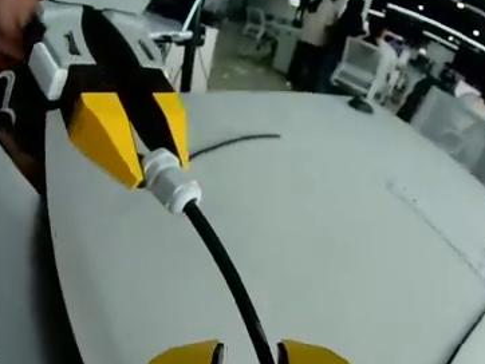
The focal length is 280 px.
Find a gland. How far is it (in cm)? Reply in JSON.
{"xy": [169, 181], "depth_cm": 11.3}
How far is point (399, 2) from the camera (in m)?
3.636
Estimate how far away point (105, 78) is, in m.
0.117
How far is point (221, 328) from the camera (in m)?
0.243
